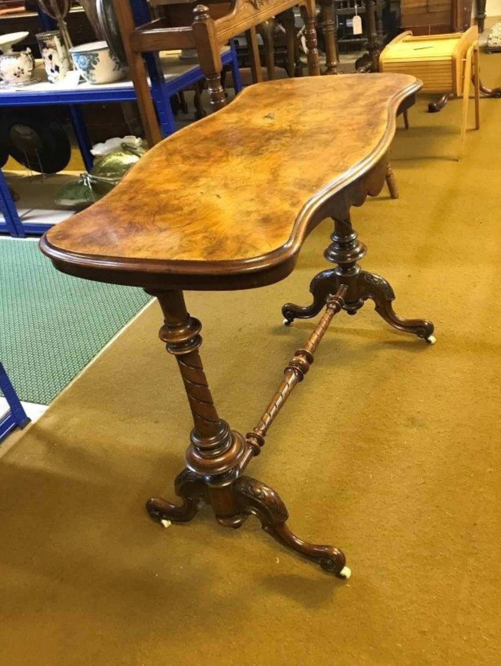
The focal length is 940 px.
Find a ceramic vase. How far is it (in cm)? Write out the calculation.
Position in the image: (54, 55)
Opposite edges: (48, 32), (60, 80)
Span in pixels = √((60 − 48)² + (80 − 32)²) = 49 px
Physical span ≈ 19.2 cm
Distance = focal length × physical span / span in pixels = 940 × 19.2 / 49 = 368.3 cm
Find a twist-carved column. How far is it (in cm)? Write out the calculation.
Position in the image: (204, 412)
Opposite edges: (168, 291), (221, 472)
Span in pixels = √((221 − 168)² + (472 − 291)²) = 189 px
Physical span ≈ 42.0 cm
Distance = focal length × physical span / span in pixels = 940 × 42.0 / 189 = 208.9 cm
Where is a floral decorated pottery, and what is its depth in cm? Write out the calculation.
Position in the image: (97, 62)
Opposite edges: (70, 49), (123, 76)
Span in pixels = √((123 − 70)² + (76 − 49)²) = 59 px
Physical span ≈ 21.8 cm
Distance = focal length × physical span / span in pixels = 940 × 21.8 / 59 = 347.3 cm
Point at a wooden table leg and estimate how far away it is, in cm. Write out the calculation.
Position in the image: (228, 445)
Opposite edges: (174, 292), (328, 571)
Span in pixels = √((328 − 174)² + (571 − 292)²) = 319 px
Physical span ≈ 73.1 cm
Distance = focal length × physical span / span in pixels = 940 × 73.1 / 319 = 215.4 cm
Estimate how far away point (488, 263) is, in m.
3.096
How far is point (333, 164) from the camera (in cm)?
203.0
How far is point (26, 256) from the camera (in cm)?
377.1
